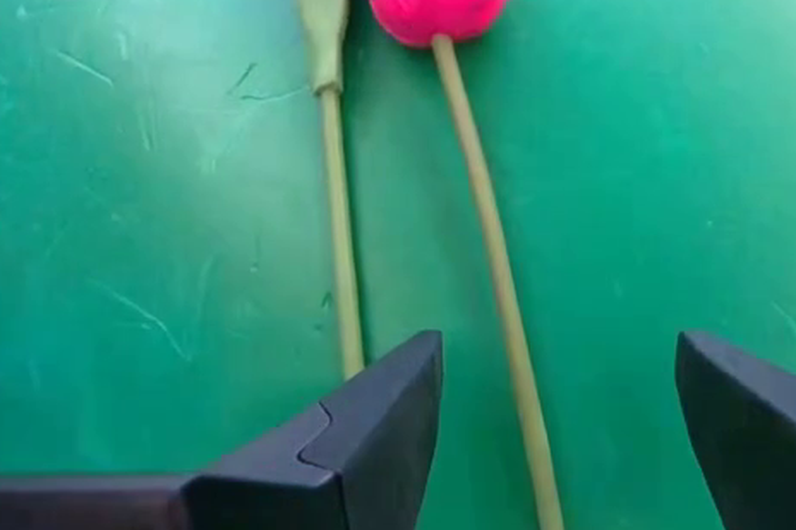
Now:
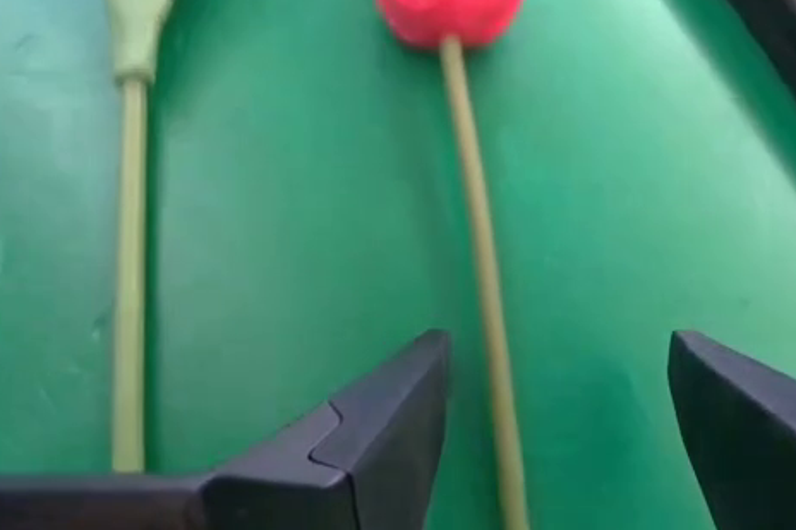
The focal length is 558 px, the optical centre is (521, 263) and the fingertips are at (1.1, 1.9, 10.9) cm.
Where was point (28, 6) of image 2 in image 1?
[247, 39]
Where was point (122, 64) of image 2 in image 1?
[318, 78]
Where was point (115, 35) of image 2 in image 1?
[312, 54]
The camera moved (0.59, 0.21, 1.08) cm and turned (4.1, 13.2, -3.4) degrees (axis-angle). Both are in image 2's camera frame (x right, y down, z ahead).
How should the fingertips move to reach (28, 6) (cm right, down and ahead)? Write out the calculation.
Match in image 1: (247, 39)
Lens distortion: small
Corrected for the turn = (247, 39) rotated by (-4.1, -13.2, 3.4) degrees = (91, 32)
Disparity in x = 91 - 28 = 63 px
Pixels from centre = 91 - 521 = -430 px
Depth = (focal length * move right - pixels from centre * move ahead) / disparity = (558 * 0.59 - (-430) * 1.08) / 63 = (329.22 - (-464.4)) / 63 = 793.62 / 63 = 12.6 cm
Right of the camera ≈ -11.3 cm
Down from the camera ≈ -5.9 cm
Offset = (right, down, depth) - fingertips = (-11.3, -5.9, 12.6) - (1.1, 1.9, 10.9) = (-12.4, -7.8, 1.7) cm
If I closed now, would that point be between the fingertips? no
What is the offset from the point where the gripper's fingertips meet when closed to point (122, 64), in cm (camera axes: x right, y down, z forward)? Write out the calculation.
Match in image 1: (318, 78)
Lens distortion: too large to triangulate
Depth ≈ 11.5 cm
Right of the camera = (x - centre x) * depth / focal length = (122 - 521) * 11.5 / 558 = -8.2 cm
Down from the camera = (y - centre y) * depth / focal length = (64 - 263) * 11.5 / 558 = -4.1 cm
Offset = (right, down, depth) - fingertips = (-8.2, -4.1, 11.5) - (1.1, 1.9, 10.9) = (-9.3, -6.0, 0.6) cm
If I closed now, would that point be between the fingertips? no
